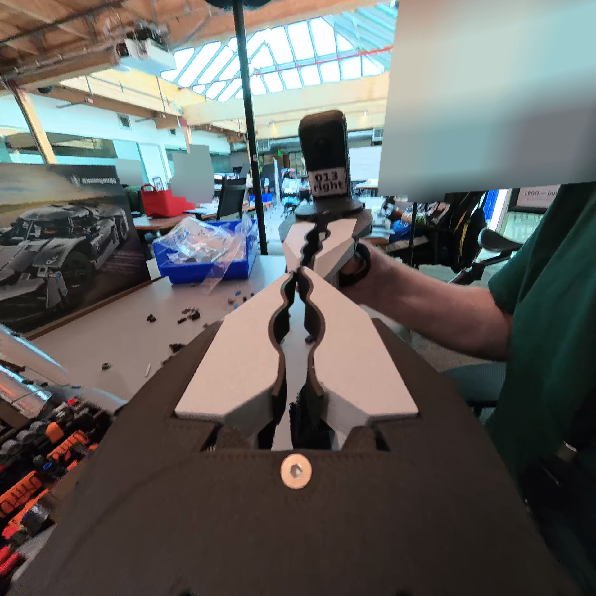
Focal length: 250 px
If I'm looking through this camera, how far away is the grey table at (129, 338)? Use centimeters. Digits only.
39.6
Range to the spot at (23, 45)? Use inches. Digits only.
155.9
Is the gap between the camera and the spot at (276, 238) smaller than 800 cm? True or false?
True
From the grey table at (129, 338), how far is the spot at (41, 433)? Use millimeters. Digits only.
221
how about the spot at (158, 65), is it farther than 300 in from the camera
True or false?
False
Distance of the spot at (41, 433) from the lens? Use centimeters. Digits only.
19.0
